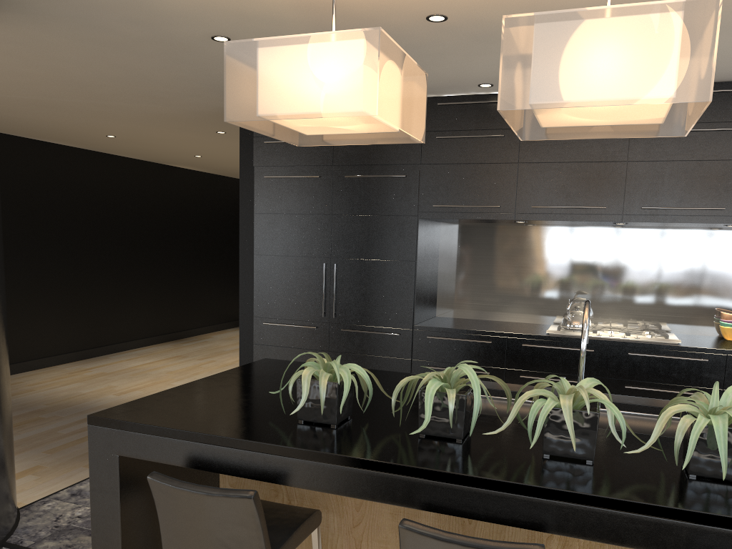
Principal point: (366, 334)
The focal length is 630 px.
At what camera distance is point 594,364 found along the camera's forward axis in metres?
4.46

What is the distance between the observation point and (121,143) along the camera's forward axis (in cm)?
755

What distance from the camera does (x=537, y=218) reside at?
4.47 meters

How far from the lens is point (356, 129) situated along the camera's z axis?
2.34 metres

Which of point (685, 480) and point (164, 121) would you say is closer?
point (685, 480)

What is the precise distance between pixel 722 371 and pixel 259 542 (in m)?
3.58

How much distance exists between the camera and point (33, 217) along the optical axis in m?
7.47

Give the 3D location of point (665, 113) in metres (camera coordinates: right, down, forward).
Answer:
(0.90, -0.67, 1.90)

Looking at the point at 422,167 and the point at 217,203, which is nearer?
the point at 422,167

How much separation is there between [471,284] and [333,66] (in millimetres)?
3609

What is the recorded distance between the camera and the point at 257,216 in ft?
17.2

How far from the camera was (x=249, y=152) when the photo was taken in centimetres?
522

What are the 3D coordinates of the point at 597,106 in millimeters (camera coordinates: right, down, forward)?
(625, -617, 1702)

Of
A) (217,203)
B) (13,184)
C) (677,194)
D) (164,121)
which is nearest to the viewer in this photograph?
(677,194)

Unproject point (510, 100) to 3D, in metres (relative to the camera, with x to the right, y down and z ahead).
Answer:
(0.41, -0.66, 1.78)

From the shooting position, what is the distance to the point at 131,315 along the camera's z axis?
917cm

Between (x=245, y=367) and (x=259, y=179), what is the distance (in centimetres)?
271

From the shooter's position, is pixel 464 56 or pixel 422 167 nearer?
pixel 464 56

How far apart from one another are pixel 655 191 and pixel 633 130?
2277mm

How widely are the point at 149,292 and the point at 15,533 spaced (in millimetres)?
6837

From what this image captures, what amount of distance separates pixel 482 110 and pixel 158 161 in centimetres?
619

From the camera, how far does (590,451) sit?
176 centimetres

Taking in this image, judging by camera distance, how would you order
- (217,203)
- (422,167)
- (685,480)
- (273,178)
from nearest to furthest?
(685,480) < (422,167) < (273,178) < (217,203)
